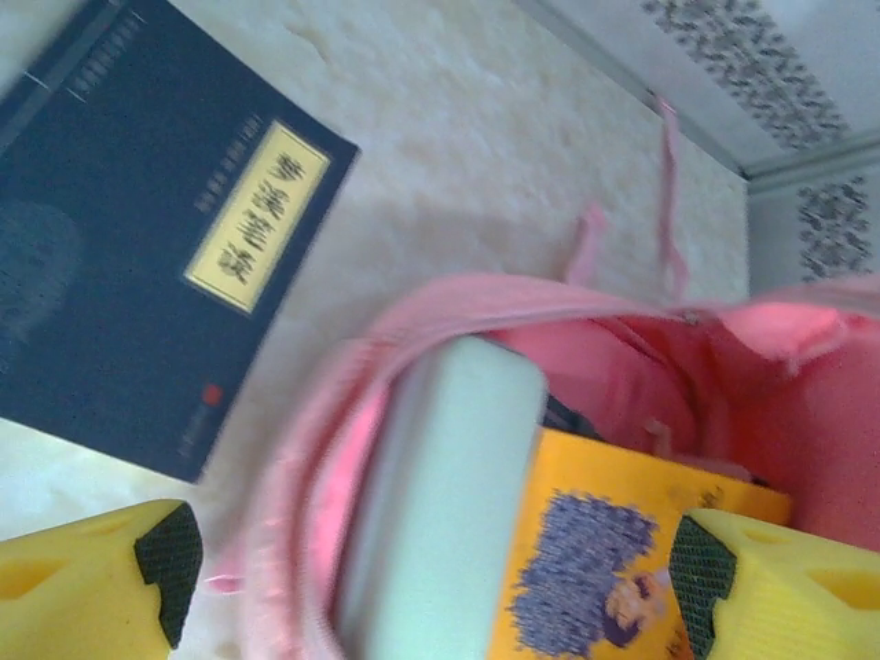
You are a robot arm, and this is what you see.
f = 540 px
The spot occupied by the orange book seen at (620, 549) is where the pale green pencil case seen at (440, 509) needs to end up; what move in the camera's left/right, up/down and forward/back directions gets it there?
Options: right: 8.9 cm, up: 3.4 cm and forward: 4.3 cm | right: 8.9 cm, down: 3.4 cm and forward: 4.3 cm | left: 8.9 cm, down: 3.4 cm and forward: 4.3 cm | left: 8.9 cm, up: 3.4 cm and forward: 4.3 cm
right: 8.9 cm, down: 3.4 cm and forward: 4.3 cm
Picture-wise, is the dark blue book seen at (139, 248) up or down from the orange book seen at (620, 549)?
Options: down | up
up
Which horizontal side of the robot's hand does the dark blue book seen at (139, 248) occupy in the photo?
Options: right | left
left
